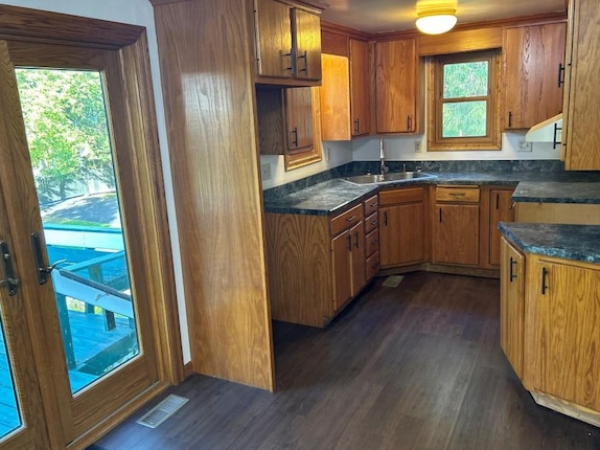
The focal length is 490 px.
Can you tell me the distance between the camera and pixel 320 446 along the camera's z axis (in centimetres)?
235

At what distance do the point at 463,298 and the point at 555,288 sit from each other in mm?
1757

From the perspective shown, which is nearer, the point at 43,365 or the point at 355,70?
the point at 43,365

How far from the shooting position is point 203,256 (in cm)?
286

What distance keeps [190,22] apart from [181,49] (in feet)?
0.49

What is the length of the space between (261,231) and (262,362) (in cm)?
77

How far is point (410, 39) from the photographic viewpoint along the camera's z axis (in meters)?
4.44

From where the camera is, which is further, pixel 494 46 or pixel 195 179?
pixel 494 46

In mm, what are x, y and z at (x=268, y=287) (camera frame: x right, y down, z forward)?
(-177, 345, 2718)

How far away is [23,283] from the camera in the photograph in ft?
7.08

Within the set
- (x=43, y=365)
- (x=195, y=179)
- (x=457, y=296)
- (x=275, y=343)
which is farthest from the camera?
(x=457, y=296)

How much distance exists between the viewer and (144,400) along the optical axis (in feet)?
9.10

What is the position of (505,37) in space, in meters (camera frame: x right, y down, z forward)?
(1.73, -1.58, 4.08)

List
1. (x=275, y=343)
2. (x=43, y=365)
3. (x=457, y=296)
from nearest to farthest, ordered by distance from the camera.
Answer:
(x=43, y=365) → (x=275, y=343) → (x=457, y=296)

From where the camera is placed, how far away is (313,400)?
2.73 meters

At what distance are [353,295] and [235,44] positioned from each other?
7.14ft

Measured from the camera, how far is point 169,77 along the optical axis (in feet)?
8.78

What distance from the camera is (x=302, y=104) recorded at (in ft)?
11.6

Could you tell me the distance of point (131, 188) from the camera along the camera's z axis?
2674 millimetres

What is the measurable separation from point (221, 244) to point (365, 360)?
3.92ft

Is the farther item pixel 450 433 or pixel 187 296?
pixel 187 296

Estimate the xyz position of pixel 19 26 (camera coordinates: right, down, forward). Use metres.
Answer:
(-1.16, -0.82, 2.02)

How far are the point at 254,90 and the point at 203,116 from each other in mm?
339
